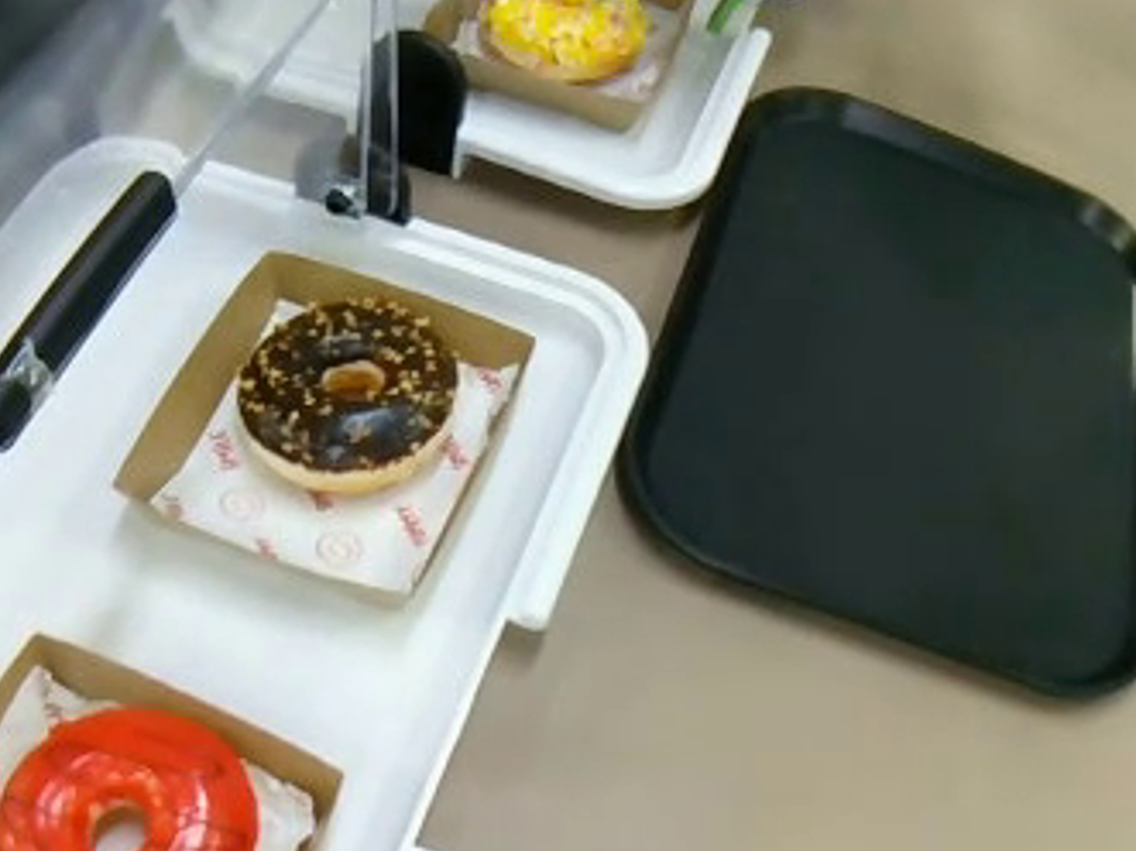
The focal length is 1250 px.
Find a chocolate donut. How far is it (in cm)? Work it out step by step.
Position in the image: (348, 392)
Edge pixels: (238, 396), (454, 396)
Span in pixels = 454 - 238 = 216 px
Real span: about 9.0 cm
Depth = focal length * real span / span in pixels = 1250 * 9.0 / 216 = 52.1 cm
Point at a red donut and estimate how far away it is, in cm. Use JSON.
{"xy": [149, 763], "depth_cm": 41.6}
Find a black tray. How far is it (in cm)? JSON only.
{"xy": [904, 403], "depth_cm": 58.1}
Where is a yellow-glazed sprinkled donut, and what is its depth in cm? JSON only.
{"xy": [561, 18], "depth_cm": 65.4}
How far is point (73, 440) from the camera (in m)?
0.52
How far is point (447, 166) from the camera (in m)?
0.62
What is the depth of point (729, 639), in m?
0.50
